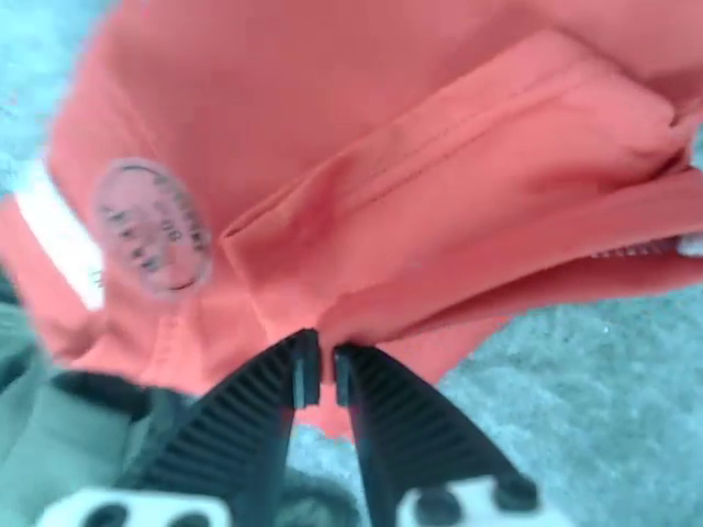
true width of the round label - 1.4 inches.
